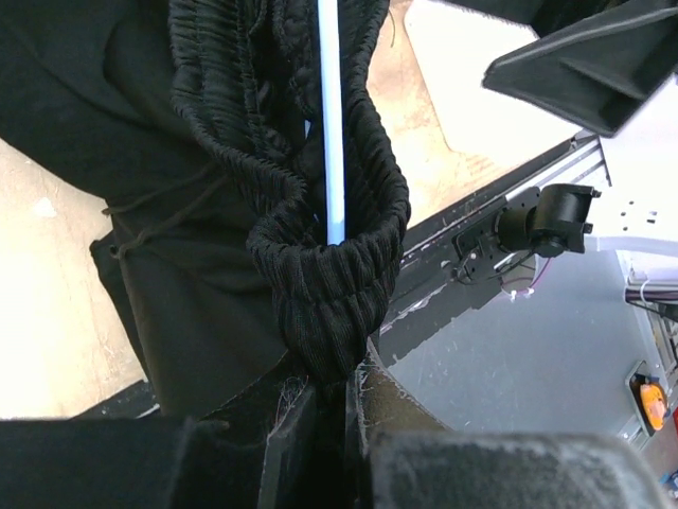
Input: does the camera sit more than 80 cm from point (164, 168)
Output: No.
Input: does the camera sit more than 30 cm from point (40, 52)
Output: Yes.
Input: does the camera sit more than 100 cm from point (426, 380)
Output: No.
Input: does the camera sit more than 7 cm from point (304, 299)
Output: Yes.
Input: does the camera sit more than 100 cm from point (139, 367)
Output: No.
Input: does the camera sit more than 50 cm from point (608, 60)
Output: No.
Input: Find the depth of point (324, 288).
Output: Approx. 9.8 cm.
